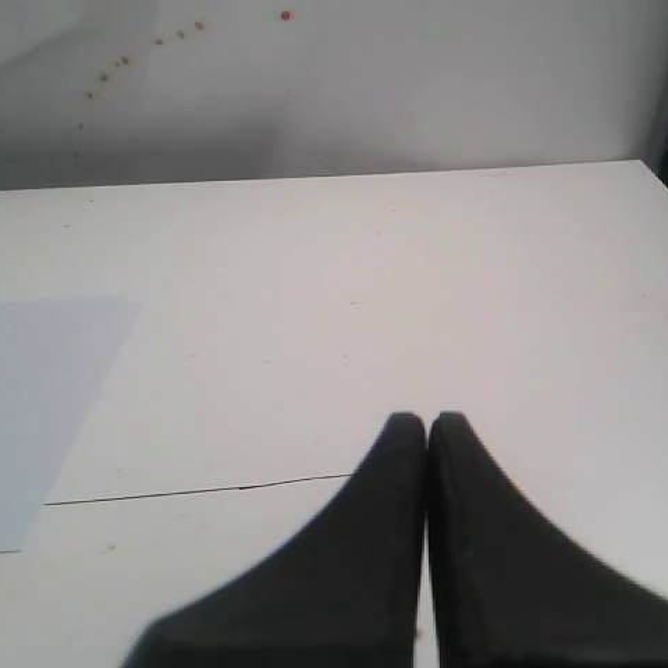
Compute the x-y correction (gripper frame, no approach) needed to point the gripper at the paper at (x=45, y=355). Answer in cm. Shift 23.6 cm left and 11.0 cm down.
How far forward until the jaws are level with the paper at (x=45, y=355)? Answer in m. Roughly 0.305 m ahead of the tips.
